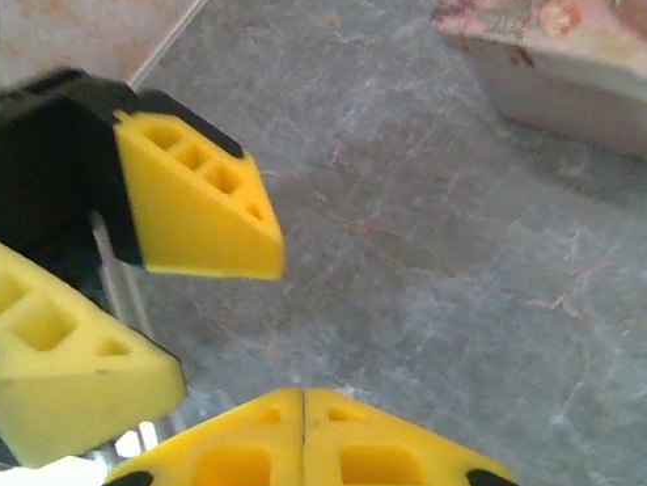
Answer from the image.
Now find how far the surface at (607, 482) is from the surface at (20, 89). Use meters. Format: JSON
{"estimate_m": 0.268}
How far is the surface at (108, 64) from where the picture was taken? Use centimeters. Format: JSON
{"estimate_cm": 60.3}
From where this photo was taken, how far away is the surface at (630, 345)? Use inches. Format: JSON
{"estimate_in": 9.0}
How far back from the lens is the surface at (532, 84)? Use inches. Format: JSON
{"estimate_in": 9.0}
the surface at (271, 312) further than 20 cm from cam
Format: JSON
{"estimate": true}
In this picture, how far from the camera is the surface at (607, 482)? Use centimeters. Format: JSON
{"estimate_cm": 22.0}
